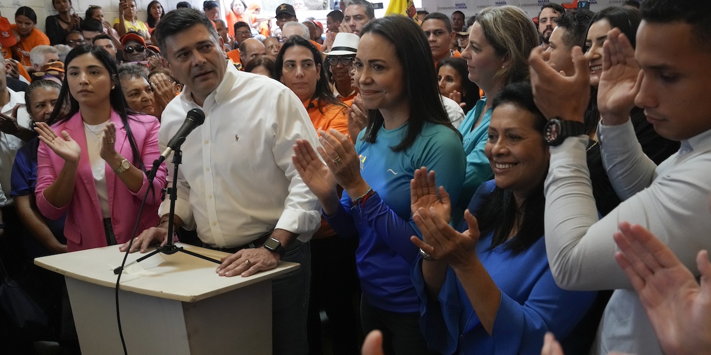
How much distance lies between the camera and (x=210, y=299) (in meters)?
1.67

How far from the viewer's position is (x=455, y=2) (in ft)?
32.2

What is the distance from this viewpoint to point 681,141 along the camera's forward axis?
1.00 m

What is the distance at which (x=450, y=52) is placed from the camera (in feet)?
13.7

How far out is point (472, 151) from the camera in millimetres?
1964

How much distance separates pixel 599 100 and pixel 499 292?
471 mm

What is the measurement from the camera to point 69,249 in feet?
8.38

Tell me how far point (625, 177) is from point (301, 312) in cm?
128

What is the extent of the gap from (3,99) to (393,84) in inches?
105

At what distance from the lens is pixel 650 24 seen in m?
0.95

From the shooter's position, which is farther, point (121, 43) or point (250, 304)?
point (121, 43)

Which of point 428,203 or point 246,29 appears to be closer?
point 428,203

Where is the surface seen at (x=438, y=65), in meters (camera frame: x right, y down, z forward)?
(0.51, -0.68, 3.33)

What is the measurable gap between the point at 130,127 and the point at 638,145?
87.8 inches

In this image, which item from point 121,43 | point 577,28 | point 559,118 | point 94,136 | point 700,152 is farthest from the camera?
point 121,43

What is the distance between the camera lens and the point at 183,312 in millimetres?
1604

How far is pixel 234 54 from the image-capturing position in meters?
6.26

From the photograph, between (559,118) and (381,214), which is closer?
(559,118)

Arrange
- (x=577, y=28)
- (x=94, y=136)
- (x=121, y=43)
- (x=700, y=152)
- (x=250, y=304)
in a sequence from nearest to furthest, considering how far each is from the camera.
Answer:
(x=700, y=152) → (x=250, y=304) → (x=577, y=28) → (x=94, y=136) → (x=121, y=43)

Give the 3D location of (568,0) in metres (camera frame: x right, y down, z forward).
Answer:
(3.81, -3.16, 9.80)

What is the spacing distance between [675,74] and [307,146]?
1.07 meters

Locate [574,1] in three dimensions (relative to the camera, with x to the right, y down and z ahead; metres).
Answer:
(3.34, -2.69, 8.38)

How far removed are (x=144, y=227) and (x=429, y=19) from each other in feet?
8.03
